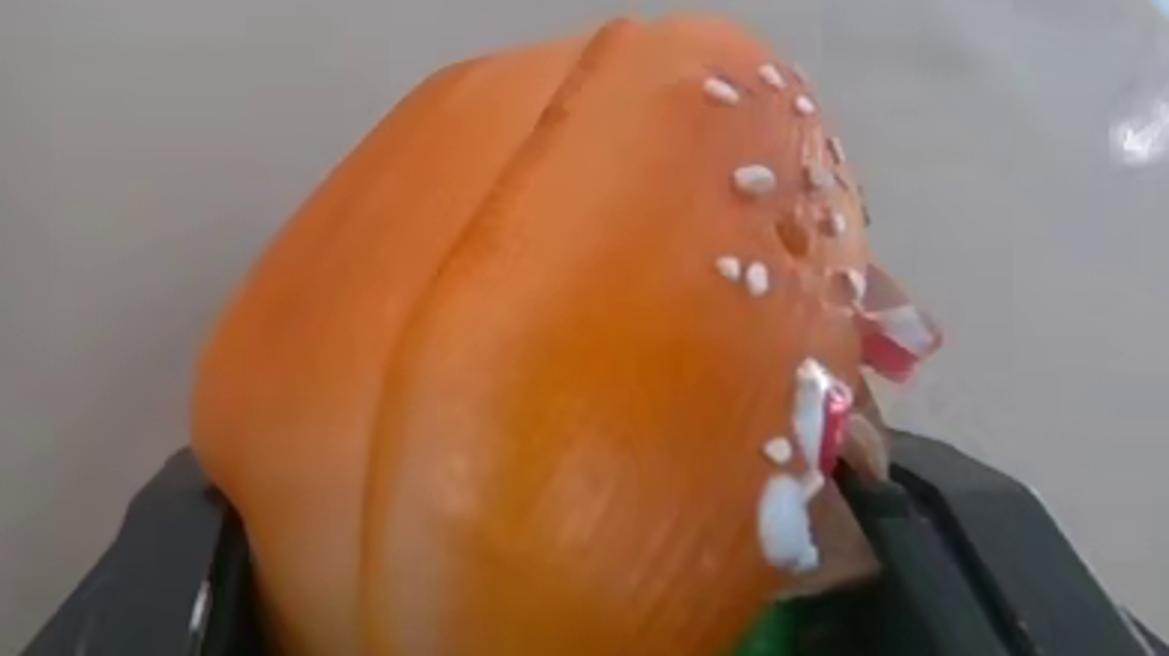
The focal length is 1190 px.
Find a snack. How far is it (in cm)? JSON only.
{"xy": [529, 405], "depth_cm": 6.4}
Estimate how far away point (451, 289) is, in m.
0.07
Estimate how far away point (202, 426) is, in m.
0.08
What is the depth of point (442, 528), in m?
0.06
